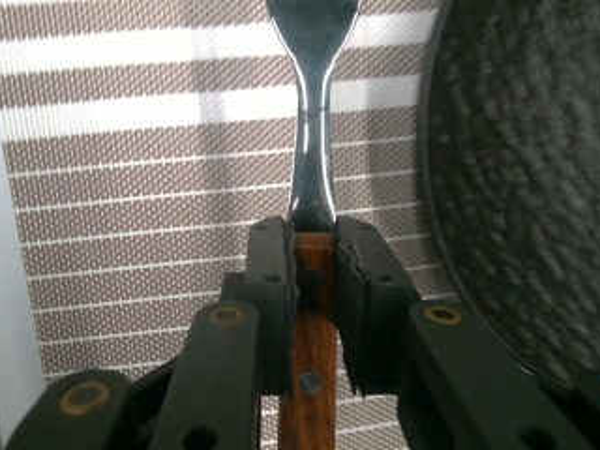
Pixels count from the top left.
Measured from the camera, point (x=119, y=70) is 141 mm away.
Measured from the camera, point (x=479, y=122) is 147 mm away.
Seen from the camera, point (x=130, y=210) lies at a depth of 147 mm.
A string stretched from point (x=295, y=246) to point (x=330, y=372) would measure 29 mm.
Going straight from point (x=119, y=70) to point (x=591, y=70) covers 172 mm.
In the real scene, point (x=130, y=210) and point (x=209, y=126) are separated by 43 mm, point to point.
